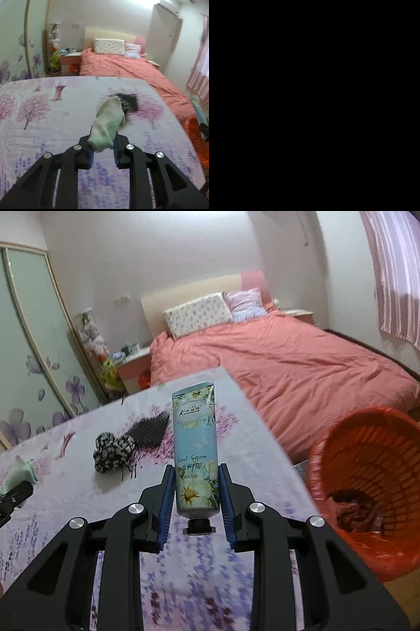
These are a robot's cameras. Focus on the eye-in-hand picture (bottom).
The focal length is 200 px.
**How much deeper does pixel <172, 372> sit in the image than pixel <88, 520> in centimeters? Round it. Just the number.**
102

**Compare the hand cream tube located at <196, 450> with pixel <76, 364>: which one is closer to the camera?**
hand cream tube located at <196, 450>

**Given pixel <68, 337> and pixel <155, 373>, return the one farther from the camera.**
pixel <68, 337>

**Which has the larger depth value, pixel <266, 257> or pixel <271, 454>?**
pixel <266, 257>

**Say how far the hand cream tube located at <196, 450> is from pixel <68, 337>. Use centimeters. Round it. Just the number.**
237

